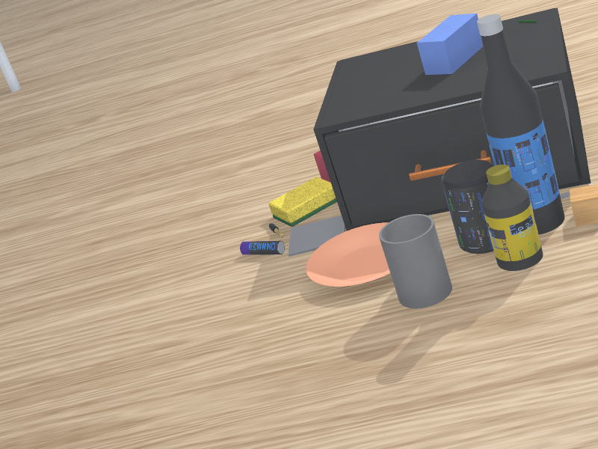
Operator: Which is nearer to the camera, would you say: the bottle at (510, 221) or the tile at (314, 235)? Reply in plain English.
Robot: The bottle is in front.
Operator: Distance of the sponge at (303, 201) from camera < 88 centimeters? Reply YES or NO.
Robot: NO
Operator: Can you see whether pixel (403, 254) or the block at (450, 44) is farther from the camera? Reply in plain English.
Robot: The block at (450, 44) is the farther one.
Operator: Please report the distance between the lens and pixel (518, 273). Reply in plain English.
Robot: Roughly 143 centimeters.
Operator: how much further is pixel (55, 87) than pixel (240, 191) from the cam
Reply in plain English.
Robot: About 100 centimeters.
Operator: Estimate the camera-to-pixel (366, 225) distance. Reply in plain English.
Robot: Close to 164 centimeters.
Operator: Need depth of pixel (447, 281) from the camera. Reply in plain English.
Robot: That's 143 centimeters.
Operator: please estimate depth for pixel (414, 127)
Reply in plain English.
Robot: Its depth is about 157 centimeters.
